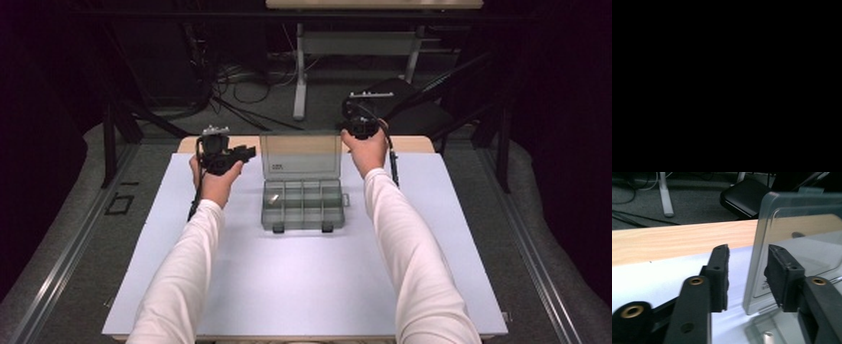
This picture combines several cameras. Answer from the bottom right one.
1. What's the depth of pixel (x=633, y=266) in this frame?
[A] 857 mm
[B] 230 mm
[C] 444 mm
B
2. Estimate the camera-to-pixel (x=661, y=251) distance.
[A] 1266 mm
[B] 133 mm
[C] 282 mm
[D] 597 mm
C
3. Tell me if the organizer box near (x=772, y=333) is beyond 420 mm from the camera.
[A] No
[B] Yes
A
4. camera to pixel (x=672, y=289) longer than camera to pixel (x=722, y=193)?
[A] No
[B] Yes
A
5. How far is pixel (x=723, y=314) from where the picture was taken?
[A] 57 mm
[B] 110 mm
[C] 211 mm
C
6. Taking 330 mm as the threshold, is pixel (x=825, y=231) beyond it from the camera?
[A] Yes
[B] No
B
